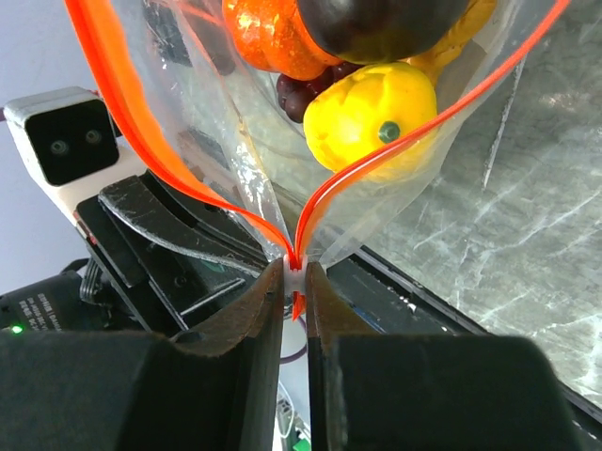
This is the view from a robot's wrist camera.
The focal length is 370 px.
### Depth to the point at (571,80), please.
A) 94 millimeters
B) 174 millimeters
C) 50 millimeters
D) 27 millimeters
B

### What's the camera depth reading for the point at (418,27)?
A) 128 millimeters
B) 205 millimeters
A

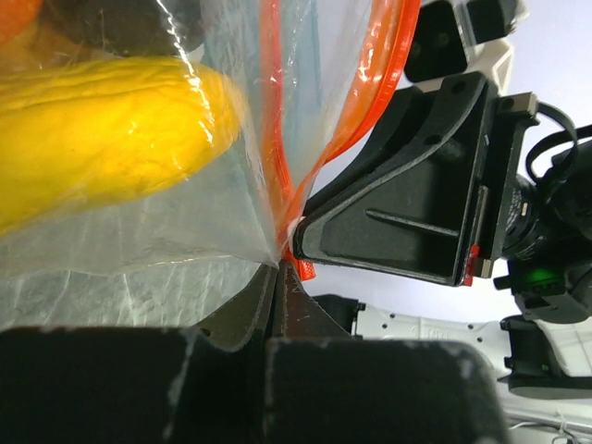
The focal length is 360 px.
### Depth to the point at (568,83), please.
A) 331 millimeters
B) 642 millimeters
B

### What's the camera depth reading for the point at (305,315)?
A) 181 millimeters
B) 88 millimeters
C) 373 millimeters
B

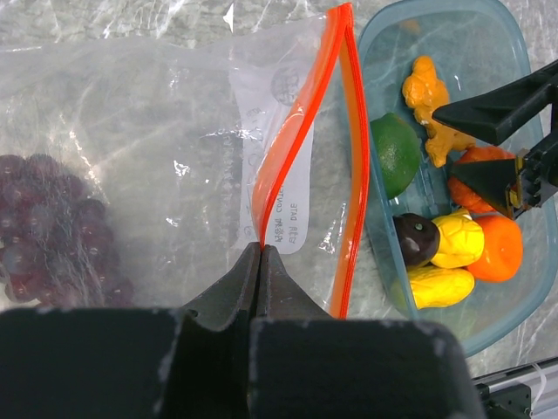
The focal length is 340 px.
### Depth to the point at (161,301), please.
A) 307 millimeters
B) 552 millimeters
A

### What's the camera depth reading for the point at (500,234)?
A) 407 millimeters
B) 898 millimeters
C) 605 millimeters
A

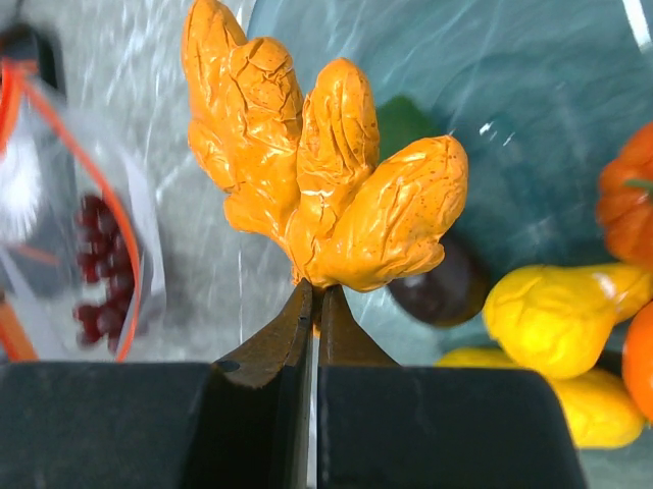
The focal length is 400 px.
### Depth to the point at (54,312), please.
A) 978 millimeters
B) 552 millimeters
C) 312 millimeters
D) 1733 millimeters
B

### What's the camera depth reading for the point at (313,132)?
A) 122 millimeters
B) 249 millimeters
A

